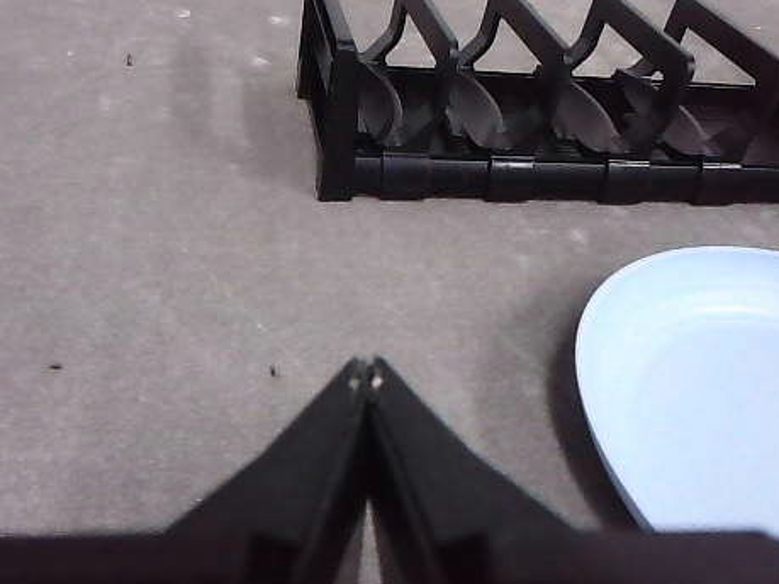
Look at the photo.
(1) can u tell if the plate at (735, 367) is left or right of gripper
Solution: right
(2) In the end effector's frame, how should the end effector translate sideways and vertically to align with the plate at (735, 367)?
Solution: Right: 14.3 centimeters, down: 8.4 centimeters.
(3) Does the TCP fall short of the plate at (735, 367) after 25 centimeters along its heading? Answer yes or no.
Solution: No.
